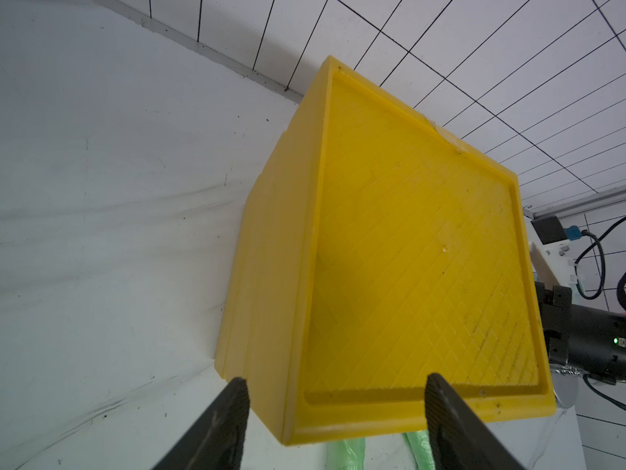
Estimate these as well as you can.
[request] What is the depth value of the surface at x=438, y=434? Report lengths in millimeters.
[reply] 79mm or so.
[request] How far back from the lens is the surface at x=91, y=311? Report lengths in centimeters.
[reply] Looks like 25.6cm.
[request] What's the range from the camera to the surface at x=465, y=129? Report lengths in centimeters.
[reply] That's 49.4cm.
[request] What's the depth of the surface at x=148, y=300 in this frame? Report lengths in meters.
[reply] It's roughly 0.276m from the lens.
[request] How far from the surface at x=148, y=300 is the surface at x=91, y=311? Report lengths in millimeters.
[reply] About 43mm apart.
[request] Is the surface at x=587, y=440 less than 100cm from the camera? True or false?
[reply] True.
